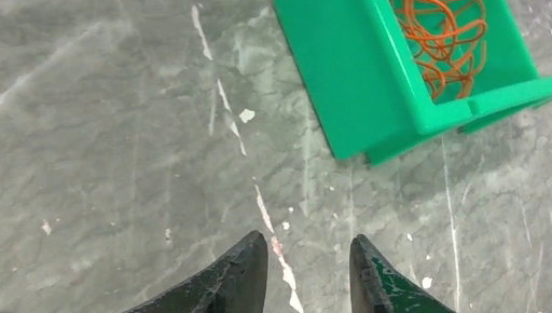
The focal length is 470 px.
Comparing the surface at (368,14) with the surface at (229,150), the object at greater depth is the surface at (229,150).
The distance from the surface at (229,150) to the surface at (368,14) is 9.2 centimetres.
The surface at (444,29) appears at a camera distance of 30.4 centimetres.
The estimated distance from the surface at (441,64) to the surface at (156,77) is 18.9 centimetres.
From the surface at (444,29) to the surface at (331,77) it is 11.2 centimetres.
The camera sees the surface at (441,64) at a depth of 31.2 centimetres.
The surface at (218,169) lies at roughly 23.0 centimetres from the camera.
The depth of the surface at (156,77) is 23.2 centimetres.
